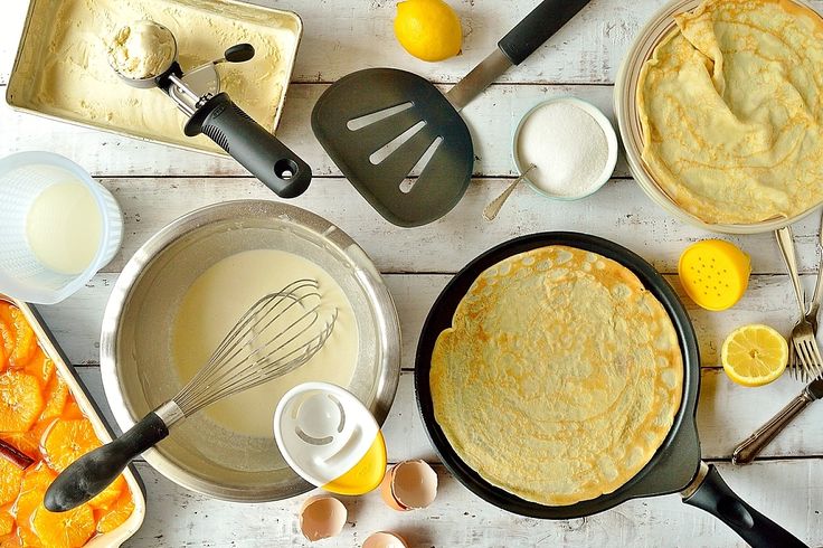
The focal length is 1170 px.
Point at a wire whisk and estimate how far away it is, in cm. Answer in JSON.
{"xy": [216, 380], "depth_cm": 99.5}
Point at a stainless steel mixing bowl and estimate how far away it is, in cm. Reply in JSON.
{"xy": [152, 339], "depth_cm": 100.3}
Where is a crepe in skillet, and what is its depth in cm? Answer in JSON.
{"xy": [557, 376], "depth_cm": 103.8}
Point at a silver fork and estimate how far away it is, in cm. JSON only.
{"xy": [803, 324], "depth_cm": 105.5}
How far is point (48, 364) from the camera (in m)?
1.013
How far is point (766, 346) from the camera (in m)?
1.045
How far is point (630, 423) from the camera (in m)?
1.029
